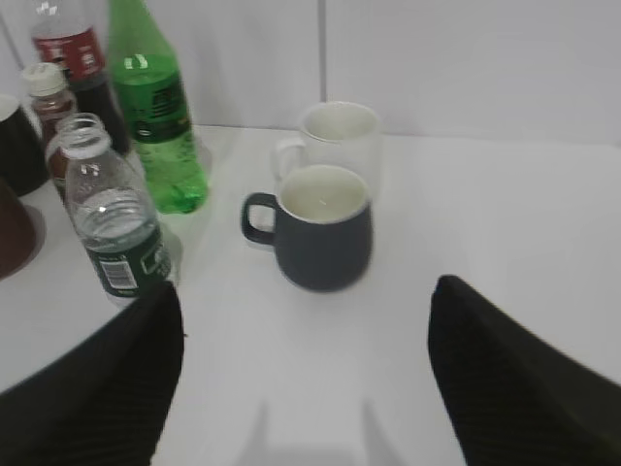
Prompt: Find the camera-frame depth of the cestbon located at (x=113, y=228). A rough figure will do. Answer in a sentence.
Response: From the lens, the cestbon located at (x=113, y=228) is about 34 cm away.

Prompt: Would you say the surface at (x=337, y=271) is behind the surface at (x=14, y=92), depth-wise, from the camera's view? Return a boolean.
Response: false

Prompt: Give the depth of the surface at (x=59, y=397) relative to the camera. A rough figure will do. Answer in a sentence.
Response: The distance between the lens and the surface at (x=59, y=397) is 7 cm.

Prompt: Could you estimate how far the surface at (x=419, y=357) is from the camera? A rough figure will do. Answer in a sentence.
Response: The surface at (x=419, y=357) is at a depth of 36 cm.

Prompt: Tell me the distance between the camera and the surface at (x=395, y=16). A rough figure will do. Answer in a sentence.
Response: The estimated depth of the surface at (x=395, y=16) from the camera is 51 cm.

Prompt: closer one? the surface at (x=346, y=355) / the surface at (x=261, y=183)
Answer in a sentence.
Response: Between the surface at (x=346, y=355) and the surface at (x=261, y=183), the lens is nearest to the surface at (x=346, y=355).

